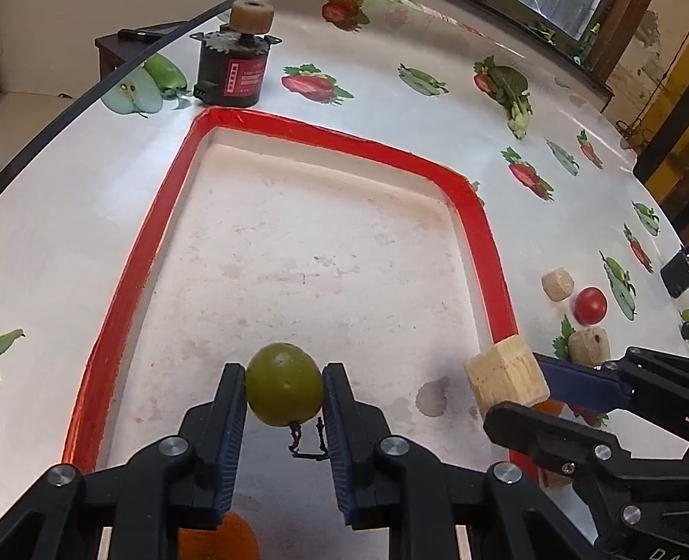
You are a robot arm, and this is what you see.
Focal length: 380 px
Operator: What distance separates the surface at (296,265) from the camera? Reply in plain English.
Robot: The depth of the surface at (296,265) is 21.0 cm.
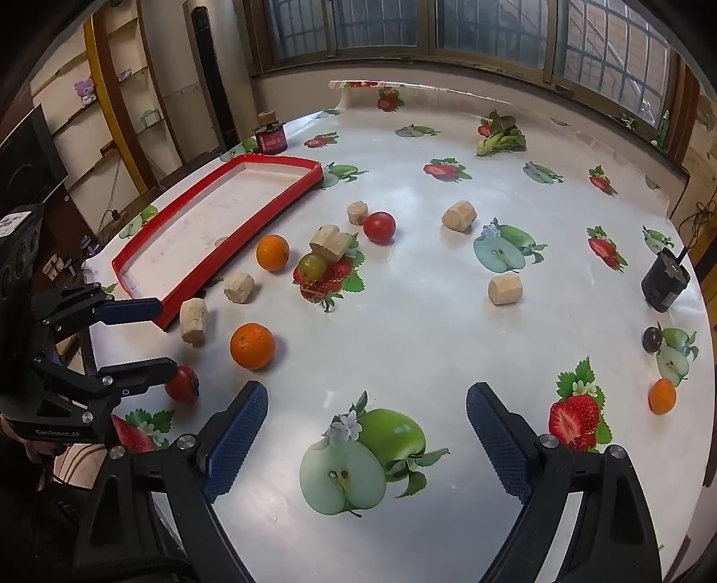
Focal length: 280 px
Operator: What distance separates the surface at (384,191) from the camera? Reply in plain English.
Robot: The depth of the surface at (384,191) is 34.1 cm.
